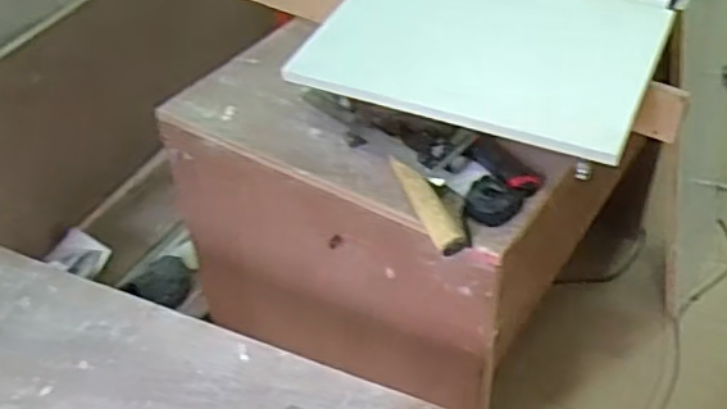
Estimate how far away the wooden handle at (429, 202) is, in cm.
108.0
